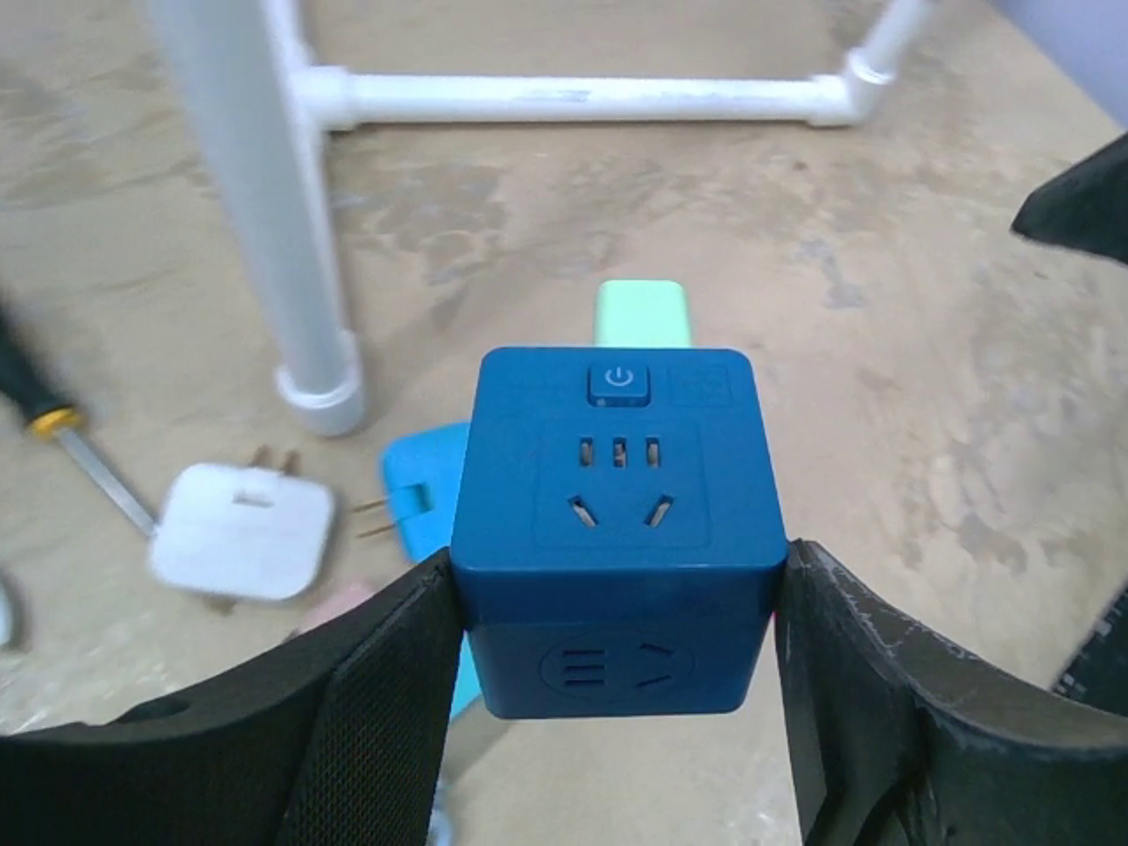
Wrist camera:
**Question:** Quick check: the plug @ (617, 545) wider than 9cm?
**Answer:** no

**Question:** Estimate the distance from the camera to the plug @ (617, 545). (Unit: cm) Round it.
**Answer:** 13cm

